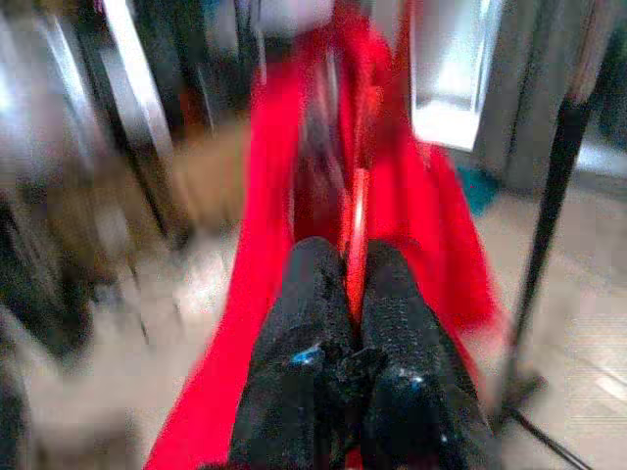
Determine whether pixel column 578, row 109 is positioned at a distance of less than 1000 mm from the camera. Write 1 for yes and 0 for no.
1
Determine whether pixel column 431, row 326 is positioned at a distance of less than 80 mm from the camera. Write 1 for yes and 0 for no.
1
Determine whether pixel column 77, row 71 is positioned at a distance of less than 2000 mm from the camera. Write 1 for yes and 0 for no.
1
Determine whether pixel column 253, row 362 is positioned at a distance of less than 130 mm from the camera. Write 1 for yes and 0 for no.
1
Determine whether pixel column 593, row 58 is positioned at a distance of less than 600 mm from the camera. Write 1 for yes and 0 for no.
1
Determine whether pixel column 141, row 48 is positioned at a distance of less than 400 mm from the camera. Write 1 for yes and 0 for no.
0
